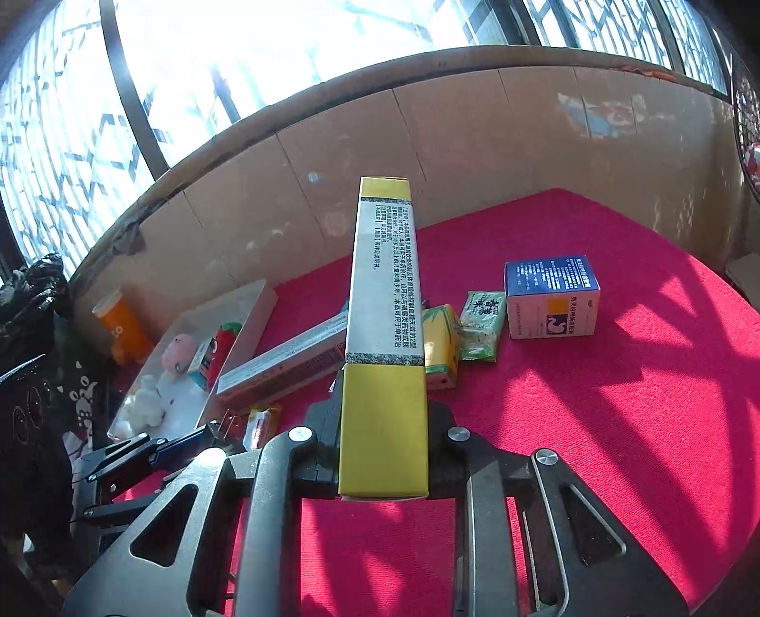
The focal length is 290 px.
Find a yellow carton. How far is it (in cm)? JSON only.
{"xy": [384, 416], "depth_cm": 6.6}
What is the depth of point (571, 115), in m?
0.38
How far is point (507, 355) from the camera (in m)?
0.23
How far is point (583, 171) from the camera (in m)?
0.45
